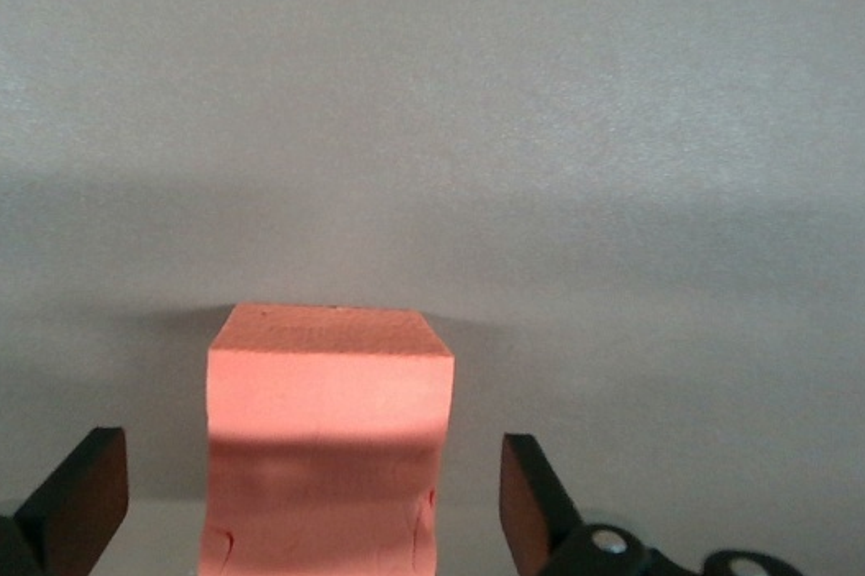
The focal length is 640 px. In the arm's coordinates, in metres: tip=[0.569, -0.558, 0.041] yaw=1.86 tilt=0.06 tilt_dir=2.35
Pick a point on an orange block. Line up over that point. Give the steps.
Orange block: pixel (325, 452)
Where the gripper would land: (314, 469)
Gap right in the image ≈ 0.003 m
Gap up in the image ≈ 0.010 m
Image right, in the arm's axes = (cos(yaw), sin(yaw)) = (cos(1.86), sin(1.86)) = (-0.285, 0.958)
Image up, in the arm's axes = (-sin(yaw), cos(yaw)) = (-0.958, -0.285)
Move = gap right * image right + gap up * image up = 0.003 * (-0.285, 0.958) + 0.010 * (-0.958, -0.285) = (-0.010, 0.000) m
Goal = tip + move = (0.569, -0.558) + (-0.010, 0.000) = (0.559, -0.558) m
Length of the move = sqrt((-0.010)^2 + 0.000^2) = 0.010 m
Lined up before moving (within 0.02 m)? 0.010 < 0.02, so yes
